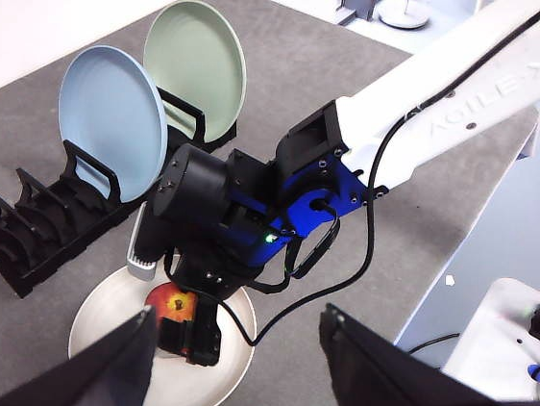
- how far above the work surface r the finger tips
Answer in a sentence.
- The tips are 350 mm up.
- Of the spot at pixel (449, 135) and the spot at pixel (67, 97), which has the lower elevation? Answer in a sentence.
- It's the spot at pixel (67, 97).
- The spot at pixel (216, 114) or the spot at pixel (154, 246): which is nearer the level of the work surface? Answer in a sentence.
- The spot at pixel (216, 114) is lower.
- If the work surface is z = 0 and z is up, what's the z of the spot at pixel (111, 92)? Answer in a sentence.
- It's 124 mm up.
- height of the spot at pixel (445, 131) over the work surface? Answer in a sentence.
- It's 292 mm up.
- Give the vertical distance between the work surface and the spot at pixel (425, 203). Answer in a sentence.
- Its height is 0 mm.
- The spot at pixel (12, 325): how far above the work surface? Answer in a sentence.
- Its height is 0 mm.
